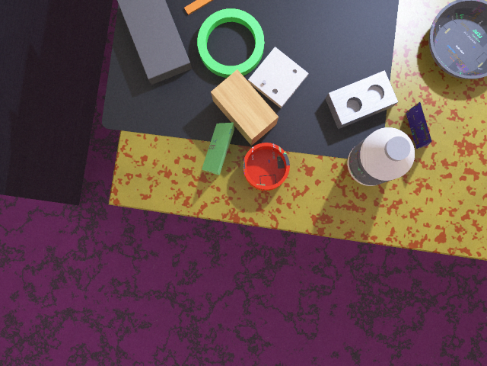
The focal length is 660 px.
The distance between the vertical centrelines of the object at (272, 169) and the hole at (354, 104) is 0.159 m.
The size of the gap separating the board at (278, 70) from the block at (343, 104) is 0.043 m.
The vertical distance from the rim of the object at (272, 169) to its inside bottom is 0.037 m.
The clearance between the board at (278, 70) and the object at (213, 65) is 0.005 m.
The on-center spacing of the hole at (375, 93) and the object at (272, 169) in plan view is 0.195 m.
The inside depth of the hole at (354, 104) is 0.021 m.
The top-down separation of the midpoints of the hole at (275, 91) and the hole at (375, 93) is 0.148 m.
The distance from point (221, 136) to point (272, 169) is 0.095 m.
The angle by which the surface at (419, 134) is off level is 90 degrees.
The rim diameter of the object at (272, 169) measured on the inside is 0.059 m.
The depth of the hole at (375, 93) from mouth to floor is 0.012 m.
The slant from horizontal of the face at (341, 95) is 0 degrees.
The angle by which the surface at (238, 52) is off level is 0 degrees.
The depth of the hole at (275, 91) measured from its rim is 0.007 m.
